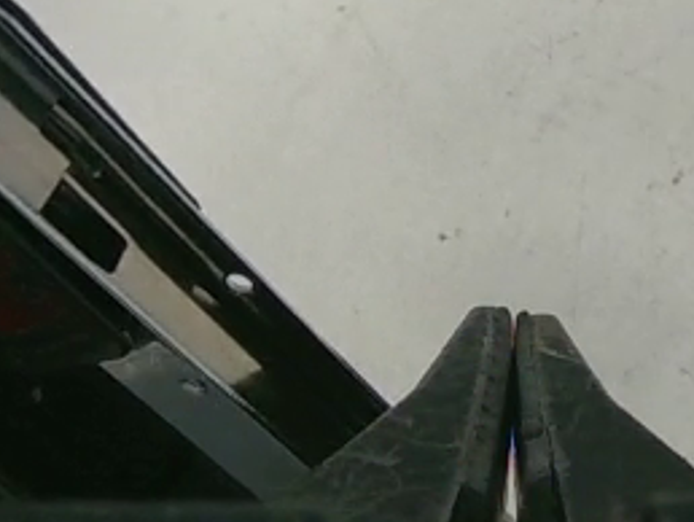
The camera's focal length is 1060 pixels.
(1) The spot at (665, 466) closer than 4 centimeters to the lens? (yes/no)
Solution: No
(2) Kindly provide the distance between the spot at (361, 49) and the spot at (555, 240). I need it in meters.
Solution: 0.132 meters
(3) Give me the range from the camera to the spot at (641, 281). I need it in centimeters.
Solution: 30.3 centimeters
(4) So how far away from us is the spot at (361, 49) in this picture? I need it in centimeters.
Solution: 41.7 centimeters
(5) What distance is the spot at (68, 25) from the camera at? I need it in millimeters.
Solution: 569 millimeters
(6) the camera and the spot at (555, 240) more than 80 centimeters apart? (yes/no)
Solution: No
